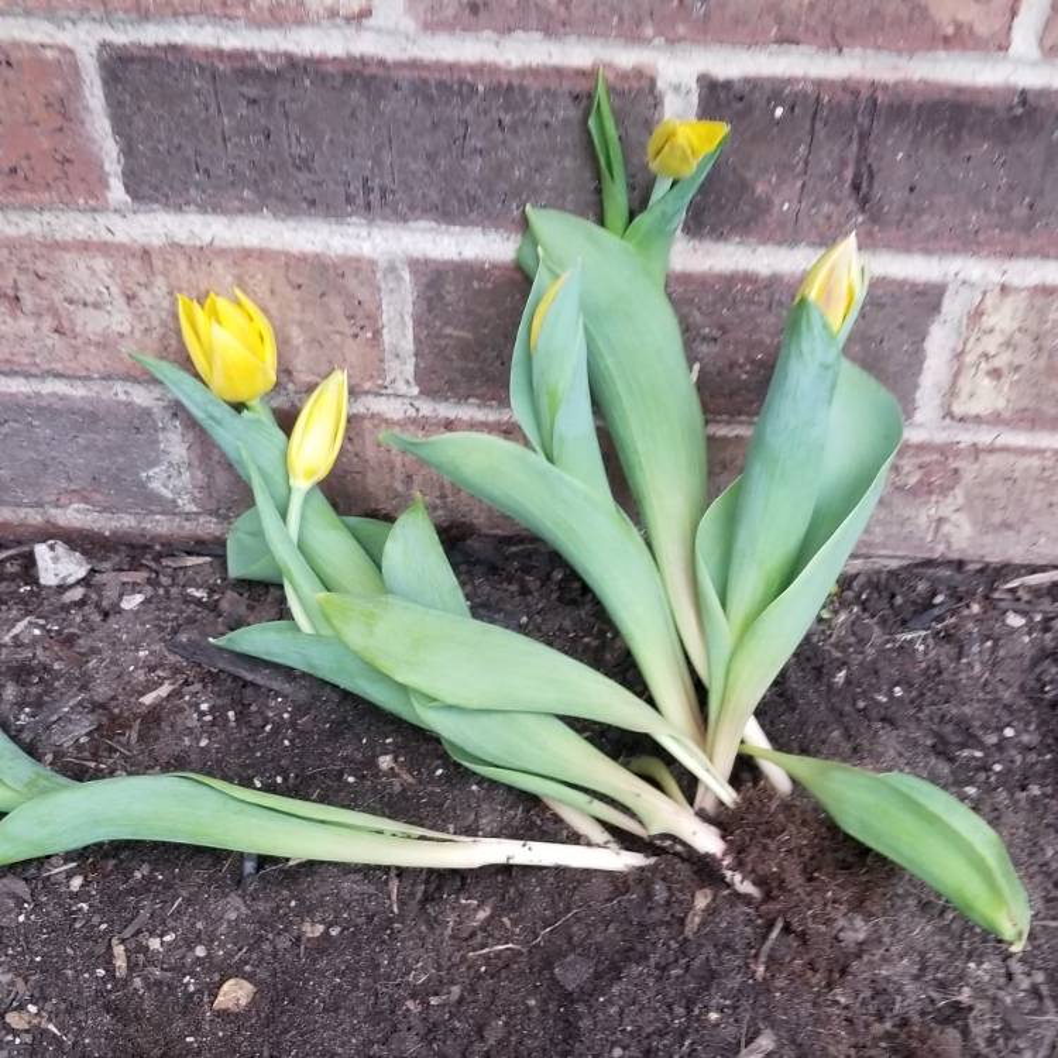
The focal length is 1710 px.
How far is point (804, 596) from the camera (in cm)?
55.2
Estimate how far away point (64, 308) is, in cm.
64.5
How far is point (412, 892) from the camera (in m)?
0.576
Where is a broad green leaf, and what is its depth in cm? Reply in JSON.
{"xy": [641, 395], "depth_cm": 58.8}
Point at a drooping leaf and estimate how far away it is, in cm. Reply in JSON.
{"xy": [494, 670], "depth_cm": 54.3}
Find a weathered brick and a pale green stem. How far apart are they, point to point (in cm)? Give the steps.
Weathered brick: at (360, 133), depth ≈ 59.2 cm
Pale green stem: at (294, 533), depth ≈ 59.6 cm
Difference across the image ≈ 14.1 cm
Depth difference = 59.6 - 59.2 = 0.4 cm
Straight-line distance = sqrt(difference across the image^2 + depth difference^2) = sqrt(14.1^2 + 0.4^2) = 14.1 cm
